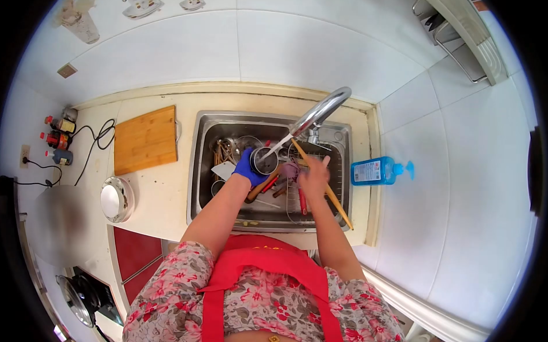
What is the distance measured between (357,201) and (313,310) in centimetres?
56.0

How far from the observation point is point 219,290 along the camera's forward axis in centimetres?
19.0

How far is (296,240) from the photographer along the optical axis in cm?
58.2

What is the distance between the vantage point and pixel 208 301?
163 millimetres

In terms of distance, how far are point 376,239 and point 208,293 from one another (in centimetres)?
65.1

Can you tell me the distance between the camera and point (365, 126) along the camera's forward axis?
2.282 feet

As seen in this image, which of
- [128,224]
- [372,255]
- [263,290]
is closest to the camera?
[263,290]

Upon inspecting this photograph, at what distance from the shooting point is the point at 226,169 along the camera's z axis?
743 millimetres

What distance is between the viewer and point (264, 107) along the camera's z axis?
66.9cm

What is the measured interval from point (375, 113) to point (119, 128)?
1130 millimetres

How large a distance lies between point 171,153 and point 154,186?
0.14 meters

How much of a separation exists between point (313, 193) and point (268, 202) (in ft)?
1.17

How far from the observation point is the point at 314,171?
1.718 feet

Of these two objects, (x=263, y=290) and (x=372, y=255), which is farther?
(x=372, y=255)

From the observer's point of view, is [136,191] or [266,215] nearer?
[136,191]

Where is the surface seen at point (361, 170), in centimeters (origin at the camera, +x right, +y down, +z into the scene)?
(31.5, -0.1, 59.2)

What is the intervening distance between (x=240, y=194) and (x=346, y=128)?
0.51 metres

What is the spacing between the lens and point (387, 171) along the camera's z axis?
52.1 centimetres

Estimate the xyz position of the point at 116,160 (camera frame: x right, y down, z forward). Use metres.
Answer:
(-0.668, -0.046, 0.537)

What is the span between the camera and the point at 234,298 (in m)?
0.18

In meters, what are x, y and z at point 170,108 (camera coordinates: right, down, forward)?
(-0.408, -0.250, 0.587)

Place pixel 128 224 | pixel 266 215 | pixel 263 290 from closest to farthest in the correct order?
pixel 263 290 < pixel 128 224 < pixel 266 215
